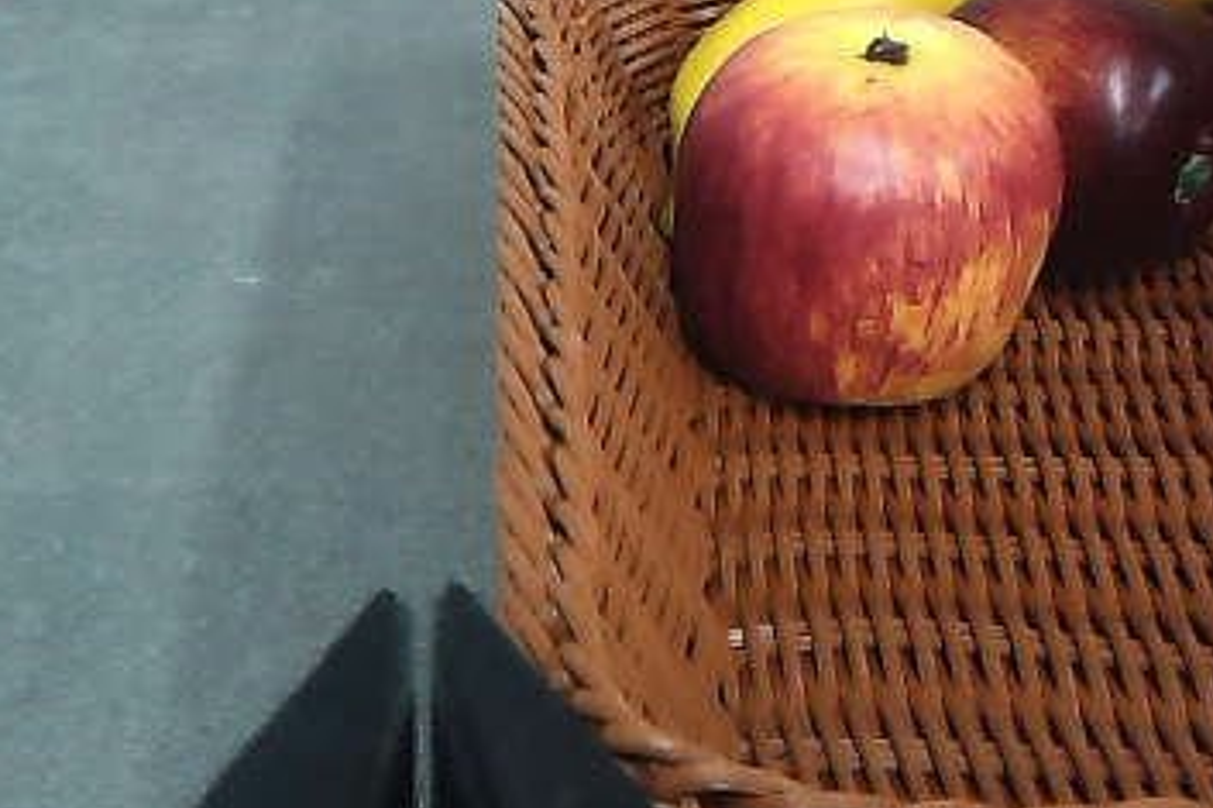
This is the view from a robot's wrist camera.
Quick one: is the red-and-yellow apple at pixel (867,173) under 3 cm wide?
no
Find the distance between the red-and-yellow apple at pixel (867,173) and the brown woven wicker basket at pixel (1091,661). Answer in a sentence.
The distance separating the red-and-yellow apple at pixel (867,173) and the brown woven wicker basket at pixel (1091,661) is roughly 8.8 cm.
